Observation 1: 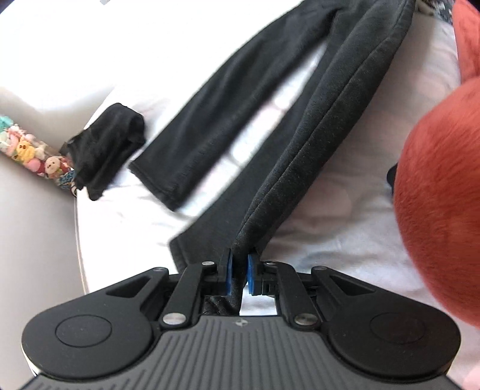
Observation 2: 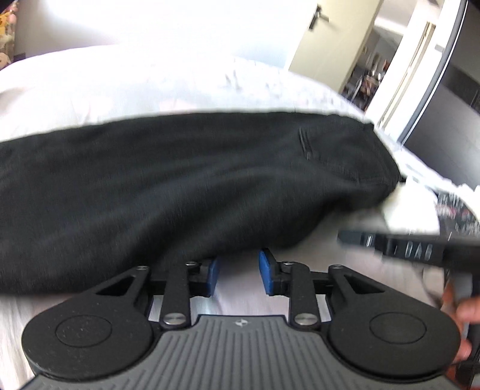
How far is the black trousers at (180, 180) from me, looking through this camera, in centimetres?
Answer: Looks like 19.4cm.
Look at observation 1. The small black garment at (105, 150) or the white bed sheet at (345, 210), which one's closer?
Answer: The white bed sheet is nearer.
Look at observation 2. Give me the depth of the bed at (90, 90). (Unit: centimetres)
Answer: 33.1cm.
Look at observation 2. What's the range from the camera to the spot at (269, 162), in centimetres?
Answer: It's 24.4cm away.
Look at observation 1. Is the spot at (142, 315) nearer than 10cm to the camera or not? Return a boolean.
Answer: True
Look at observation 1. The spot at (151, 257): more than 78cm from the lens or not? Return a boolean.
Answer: False
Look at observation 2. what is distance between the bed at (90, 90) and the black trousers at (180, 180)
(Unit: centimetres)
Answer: That's roughly 34.6cm.
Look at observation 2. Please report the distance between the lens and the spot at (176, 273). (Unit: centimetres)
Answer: It's roughly 9.2cm from the lens.
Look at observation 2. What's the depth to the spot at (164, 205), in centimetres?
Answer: The camera is 16.2cm from the spot at (164, 205).
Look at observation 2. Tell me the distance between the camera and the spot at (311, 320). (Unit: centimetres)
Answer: Its depth is about 6.0cm.
